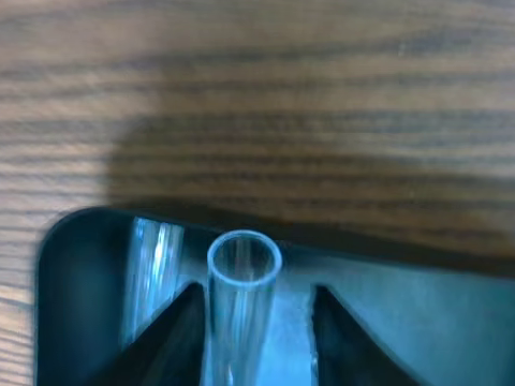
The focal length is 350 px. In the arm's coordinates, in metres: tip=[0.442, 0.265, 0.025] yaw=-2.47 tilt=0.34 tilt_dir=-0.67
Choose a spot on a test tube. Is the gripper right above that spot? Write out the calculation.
Test tube: at (244, 267)
Spot straight below the gripper: (266, 261)
Gap right in the picture ~ -0.008 m
Gap up in the picture ~ -0.002 m
Picture right, in the arm's axes = (cos(yaw), sin(yaw)) = (cos(-2.47), sin(-2.47)) = (-0.783, -0.622)
Picture up, in the arm's axes = (-sin(yaw), cos(yaw)) = (0.622, -0.783)
Move = gap right * picture right + gap up * picture up = -0.008 * (-0.783, -0.622) + (-0.002) * (0.622, -0.783) = (0.005, 0.007) m
Target = tip + move = (0.442, 0.265) + (0.005, 0.007) = (0.447, 0.272) m
Length of the move = sqrt(0.005**2 + 0.007**2) = 0.009 m
Lined up (within 0.02 m)? 0.009 < 0.02, so yes
